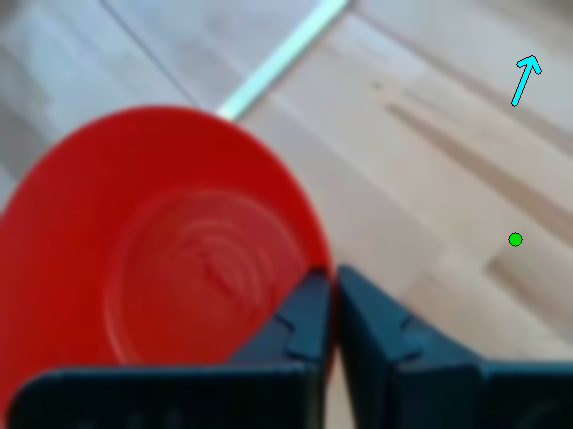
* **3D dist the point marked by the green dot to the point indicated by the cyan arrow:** 118 millimeters
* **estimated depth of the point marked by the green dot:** 217 millimeters
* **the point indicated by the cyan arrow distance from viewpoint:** 241 millimeters
